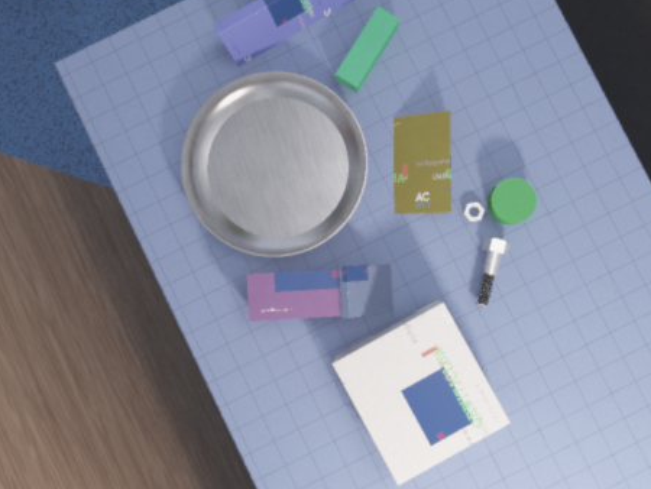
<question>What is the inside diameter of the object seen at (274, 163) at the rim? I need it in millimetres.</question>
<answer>199</answer>
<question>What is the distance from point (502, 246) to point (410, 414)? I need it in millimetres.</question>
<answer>202</answer>
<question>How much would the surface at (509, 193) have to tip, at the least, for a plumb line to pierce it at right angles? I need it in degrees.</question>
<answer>0</answer>
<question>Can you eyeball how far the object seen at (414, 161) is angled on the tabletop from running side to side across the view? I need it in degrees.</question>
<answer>90</answer>
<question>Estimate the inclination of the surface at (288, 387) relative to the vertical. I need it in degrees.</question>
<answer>90</answer>
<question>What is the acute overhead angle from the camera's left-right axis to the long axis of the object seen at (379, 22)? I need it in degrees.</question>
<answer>58</answer>
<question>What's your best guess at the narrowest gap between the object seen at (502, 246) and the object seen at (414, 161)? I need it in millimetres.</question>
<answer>46</answer>
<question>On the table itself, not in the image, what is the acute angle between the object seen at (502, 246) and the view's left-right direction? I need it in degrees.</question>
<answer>77</answer>
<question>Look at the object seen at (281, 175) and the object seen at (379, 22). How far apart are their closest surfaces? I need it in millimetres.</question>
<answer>17</answer>
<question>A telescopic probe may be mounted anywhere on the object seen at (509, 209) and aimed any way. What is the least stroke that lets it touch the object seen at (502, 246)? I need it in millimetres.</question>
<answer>18</answer>
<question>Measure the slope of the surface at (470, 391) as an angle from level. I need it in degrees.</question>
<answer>0</answer>
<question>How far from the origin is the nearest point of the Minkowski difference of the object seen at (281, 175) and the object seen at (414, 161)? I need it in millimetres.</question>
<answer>34</answer>
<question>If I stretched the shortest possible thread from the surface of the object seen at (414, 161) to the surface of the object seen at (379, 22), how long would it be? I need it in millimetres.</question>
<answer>48</answer>
